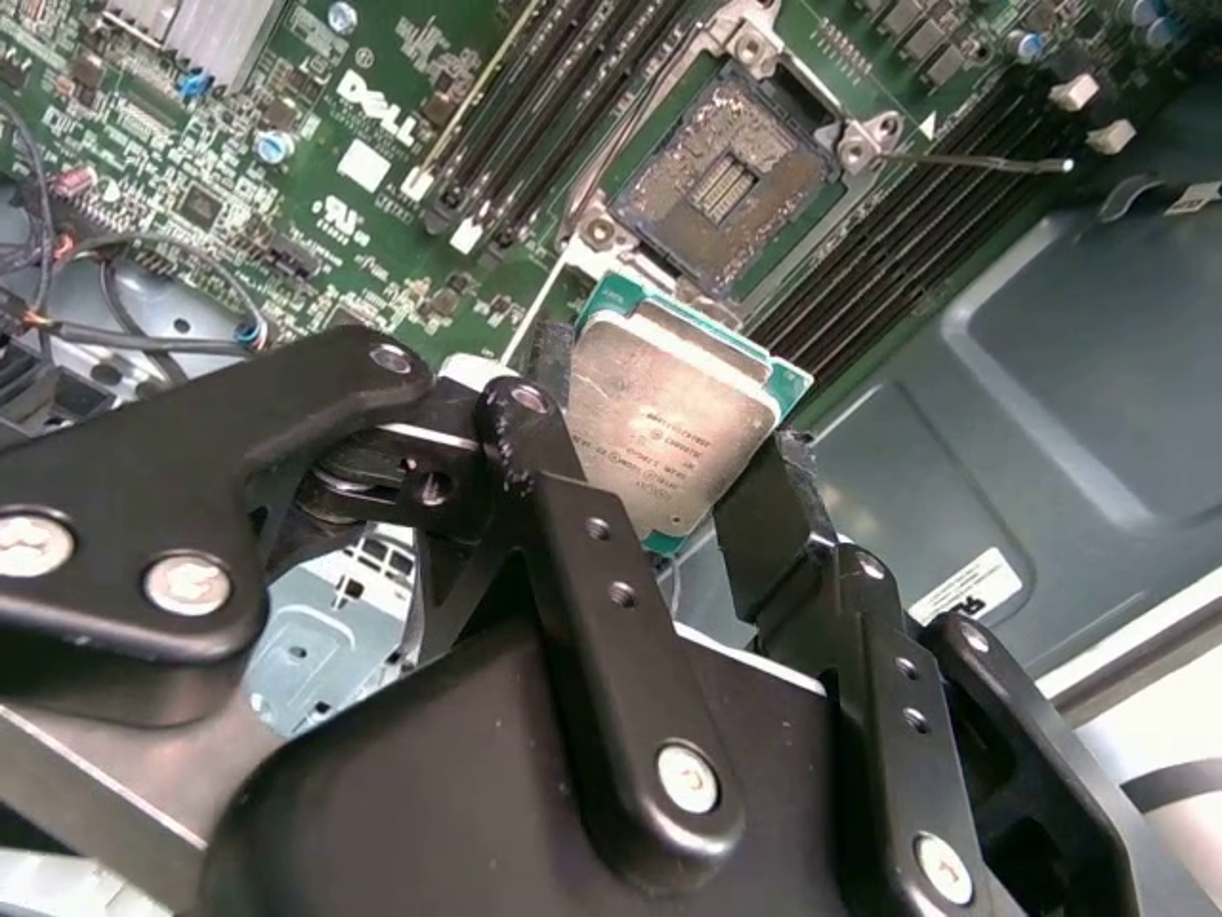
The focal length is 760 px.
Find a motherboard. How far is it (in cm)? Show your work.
Position in the image: (430, 172)
Opposite edges: (56, 195), (1056, 195)
Apparent size = 1056 - 56 = 1000 px
Real size ≈ 33.0 cm
Distance from the camera = focal length * real size / apparent size = 760 * 33.0 / 1000 = 25.1 cm
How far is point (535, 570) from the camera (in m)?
0.085
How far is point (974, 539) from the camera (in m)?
0.208
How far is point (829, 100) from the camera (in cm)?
23.0
